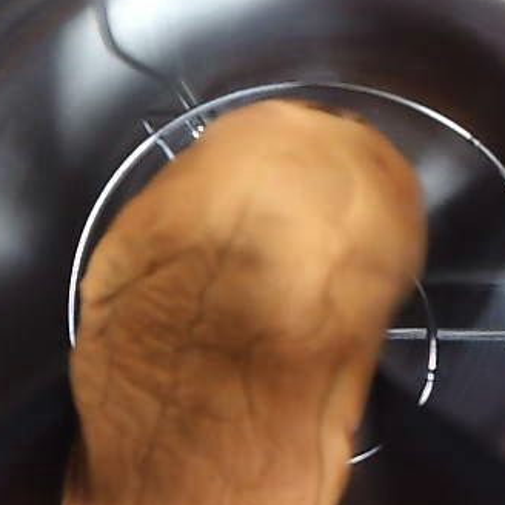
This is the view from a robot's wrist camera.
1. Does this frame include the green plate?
No.
